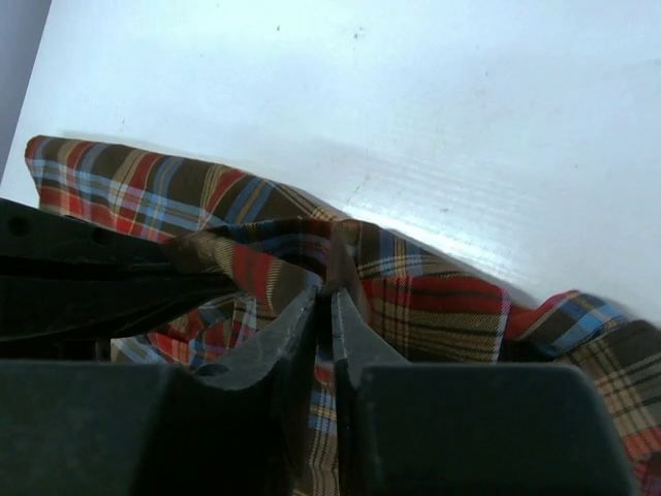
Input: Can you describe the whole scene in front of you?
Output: A crumpled plaid cloth in red, dark brown, blue and tan lies on a pale, smooth surface with a few small specks on it. Dark gripper jaws reach in from the bottom of the view and meet at a fold of the cloth. Another dark, jaw-like object comes in from the left and is also at the fabric.
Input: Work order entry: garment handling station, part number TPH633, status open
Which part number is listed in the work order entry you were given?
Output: TPH633
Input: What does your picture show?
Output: It shows dark grippers at a rumpled plaid cloth on a pale, flat surface.
Input: Where along the depth axis is the spot at column 498, row 309, counting from the camera? Reply in plain English.
Output: Estimated at 18.6 cm.
Input: What's the straight distance from the shirt @ column 434, row 310 over to the spot at column 84, row 65? Reply in plain English.
Output: Around 55.5 cm, point to point.
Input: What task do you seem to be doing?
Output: I seem to be handling a plaid cloth, perhaps to spread it out or fold it.
